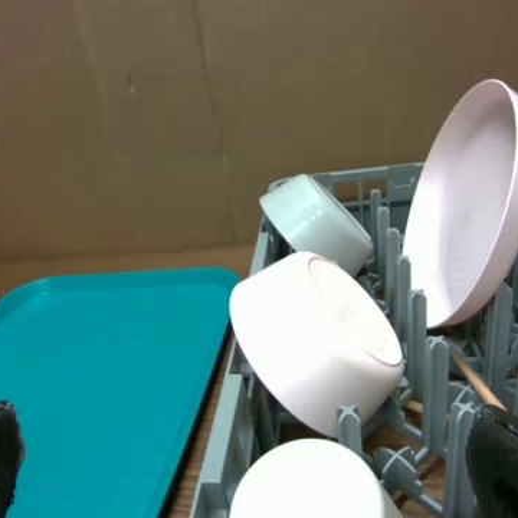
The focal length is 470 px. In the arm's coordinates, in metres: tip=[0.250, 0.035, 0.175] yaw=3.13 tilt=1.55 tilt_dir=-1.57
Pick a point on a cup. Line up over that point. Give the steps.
Cup: at (314, 223)
Going straight down, the gripper lands: below the image
Offset right in the image ≈ 0.046 m
Offset up in the image ≈ 0.295 m
Image right, in the arm's axes = (cos(yaw), sin(yaw)) = (cos(3.13), sin(3.13)) = (-1.000, 0.012)
Image up, in the arm's axes = (-sin(yaw), cos(yaw)) = (-0.012, -1.000)
Move = offset right × image right + offset up × image up = 0.046 × (-1.000, 0.012) + 0.295 × (-0.012, -1.000) = (-0.050, -0.294) m
Goal = tip + move = (0.250, 0.035) + (-0.050, -0.294) = (0.200, -0.259) m
Length of the move = √((-0.050)² + (-0.294)²) = 0.298 m
Lined up before the move (within 0.02 m)? 0.298 ≥ 0.02, so no
